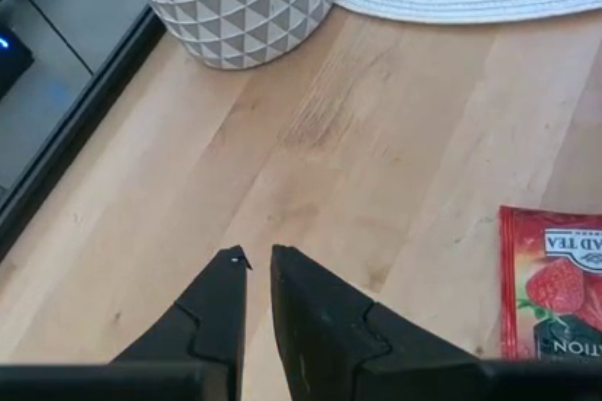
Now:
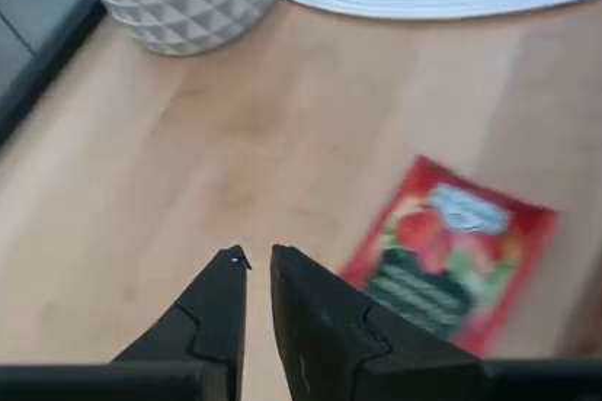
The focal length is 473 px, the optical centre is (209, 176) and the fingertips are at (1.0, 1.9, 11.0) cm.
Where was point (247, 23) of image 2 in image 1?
[304, 35]
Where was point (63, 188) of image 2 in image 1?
[125, 200]
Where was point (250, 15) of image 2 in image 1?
[307, 26]
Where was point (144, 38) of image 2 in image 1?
[202, 54]
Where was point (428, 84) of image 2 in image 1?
[495, 91]
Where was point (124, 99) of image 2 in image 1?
[183, 113]
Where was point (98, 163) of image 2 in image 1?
[158, 176]
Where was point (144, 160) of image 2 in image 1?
[204, 172]
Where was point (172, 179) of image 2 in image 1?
[232, 191]
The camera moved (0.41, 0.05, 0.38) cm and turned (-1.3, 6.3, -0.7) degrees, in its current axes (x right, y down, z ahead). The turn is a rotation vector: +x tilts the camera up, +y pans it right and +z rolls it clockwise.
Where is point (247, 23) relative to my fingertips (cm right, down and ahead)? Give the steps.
In image 1: (304, 35)
Lens distortion: small
With the camera's turn undone = (304, 35) rotated by (1.3, -6.3, 0.7) degrees = (253, 26)
Shift in x = 253 - 247 = 6 px, too small to triangulate
Depth ~ 32.4 cm
Right of the camera = (x - centre x) * depth / focal length = (247 - 209) * 32.4 / 473 = 2.6 cm
Down from the camera = (y - centre y) * depth / focal length = (23 - 176) * 32.4 / 473 = -10.5 cm
From the fingertips = (right, down, depth) - fingertips = (2.6, -10.5, 32.4) - (1.0, 1.9, 11.0) = (1.6, -12.4, 21.4) cm
Between the fingers? no
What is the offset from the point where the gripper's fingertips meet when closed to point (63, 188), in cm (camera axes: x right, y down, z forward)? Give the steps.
In image 1: (125, 200)
Lens distortion: small
With the camera's turn undone = (125, 200) rotated by (1.3, -6.3, 0.7) degrees = (70, 188)
Shift in x = 70 - 63 = 7 px, too small to triangulate
Depth ~ 31.6 cm
Right of the camera = (x - centre x) * depth / focal length = (63 - 209) * 31.6 / 473 = -9.8 cm
Down from the camera = (y - centre y) * depth / focal length = (188 - 176) * 31.6 / 473 = 0.8 cm
From the fingertips = (right, down, depth) - fingertips = (-9.8, 0.8, 31.6) - (1.0, 1.9, 11.0) = (-10.8, -1.1, 20.6) cm
Between the fingers? no
